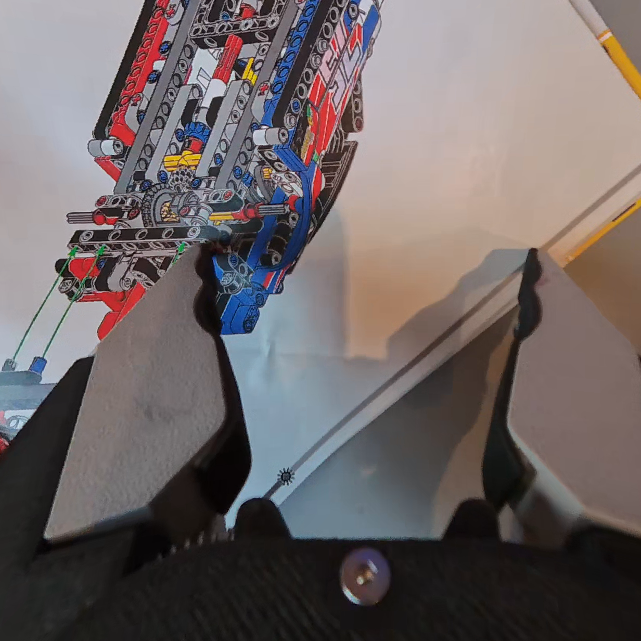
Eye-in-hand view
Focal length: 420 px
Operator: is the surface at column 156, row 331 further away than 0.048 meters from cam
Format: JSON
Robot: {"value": true}
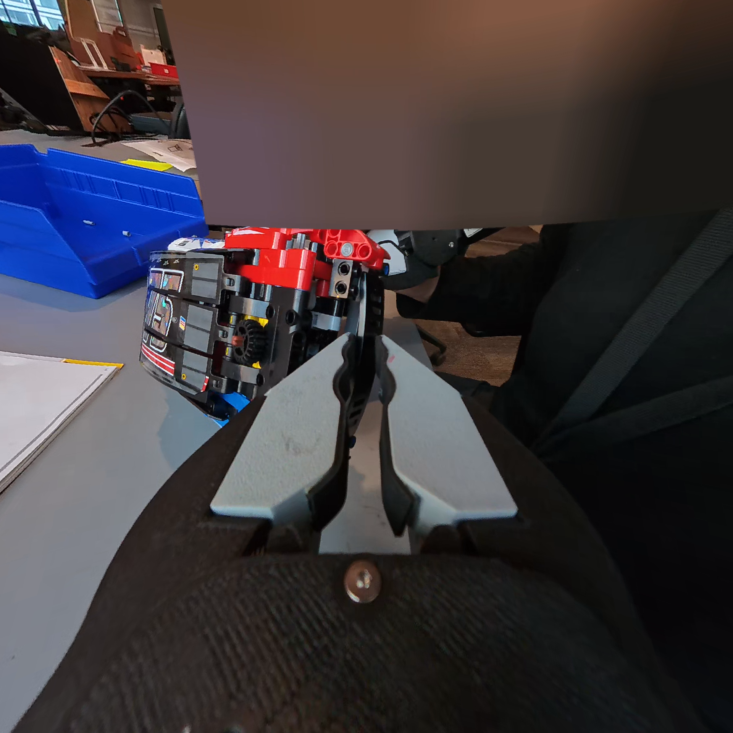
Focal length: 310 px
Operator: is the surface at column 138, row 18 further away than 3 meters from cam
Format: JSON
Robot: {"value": true}
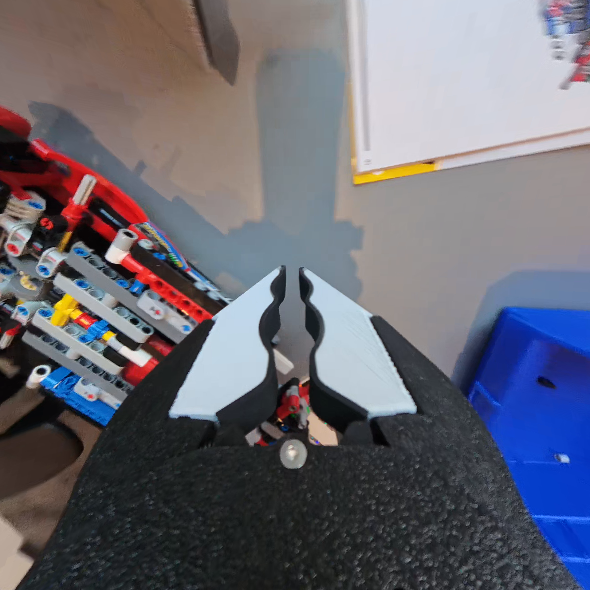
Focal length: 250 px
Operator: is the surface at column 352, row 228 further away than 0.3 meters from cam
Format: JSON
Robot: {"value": false}
